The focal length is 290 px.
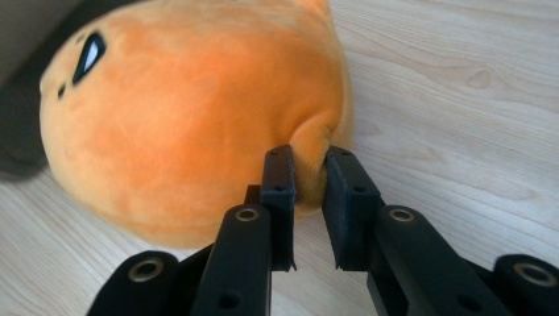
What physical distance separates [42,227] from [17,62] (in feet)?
0.63

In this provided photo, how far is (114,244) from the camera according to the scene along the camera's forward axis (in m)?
0.19

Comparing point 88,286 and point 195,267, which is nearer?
point 195,267

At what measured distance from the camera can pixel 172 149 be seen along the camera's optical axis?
135 millimetres

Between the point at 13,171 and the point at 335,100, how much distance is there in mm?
267

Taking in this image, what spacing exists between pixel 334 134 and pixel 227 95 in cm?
5.0

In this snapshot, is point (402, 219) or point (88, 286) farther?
point (88, 286)

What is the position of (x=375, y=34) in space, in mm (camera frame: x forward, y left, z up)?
(206, -69, 89)

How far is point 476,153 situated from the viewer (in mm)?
160

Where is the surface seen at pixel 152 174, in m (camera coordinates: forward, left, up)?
(0.135, 0.060, -0.008)

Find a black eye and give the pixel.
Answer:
(88, 58)

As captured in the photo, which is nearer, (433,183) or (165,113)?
(165,113)

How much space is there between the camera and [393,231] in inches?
2.58

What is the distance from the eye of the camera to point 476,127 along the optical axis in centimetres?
16.5

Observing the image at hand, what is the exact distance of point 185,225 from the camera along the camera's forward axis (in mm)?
127

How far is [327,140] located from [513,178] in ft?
0.36

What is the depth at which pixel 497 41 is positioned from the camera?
18.3 cm

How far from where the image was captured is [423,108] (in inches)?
6.97
